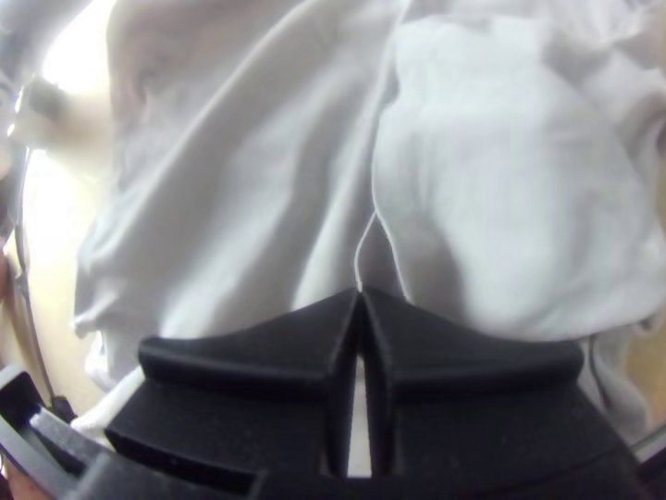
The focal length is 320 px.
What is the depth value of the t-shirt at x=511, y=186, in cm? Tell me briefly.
Relative to the camera, the t-shirt at x=511, y=186 sits at a depth of 11.0 centimeters.
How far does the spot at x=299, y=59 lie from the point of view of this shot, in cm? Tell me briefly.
The camera sees the spot at x=299, y=59 at a depth of 15.0 centimeters.
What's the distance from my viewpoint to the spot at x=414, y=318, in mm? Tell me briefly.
From the lens, the spot at x=414, y=318 is about 71 millimeters away.
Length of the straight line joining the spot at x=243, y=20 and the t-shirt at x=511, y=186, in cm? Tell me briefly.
Going straight from the spot at x=243, y=20 to the t-shirt at x=511, y=186 covers 19.4 centimeters.
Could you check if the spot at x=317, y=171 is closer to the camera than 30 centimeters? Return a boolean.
true
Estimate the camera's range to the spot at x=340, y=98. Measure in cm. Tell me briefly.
The spot at x=340, y=98 appears at a camera distance of 14.4 centimeters.
